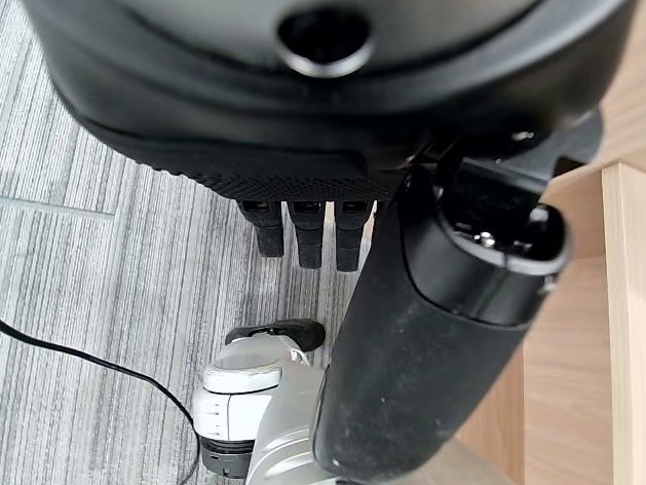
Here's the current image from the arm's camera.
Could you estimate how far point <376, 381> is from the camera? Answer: 6.8 cm.
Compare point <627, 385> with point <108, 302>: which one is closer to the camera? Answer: Point <627, 385>.
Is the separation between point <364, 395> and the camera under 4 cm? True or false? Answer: False.
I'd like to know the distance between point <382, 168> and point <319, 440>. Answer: 8.3 cm.
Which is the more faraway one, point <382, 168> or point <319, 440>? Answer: Point <319, 440>.
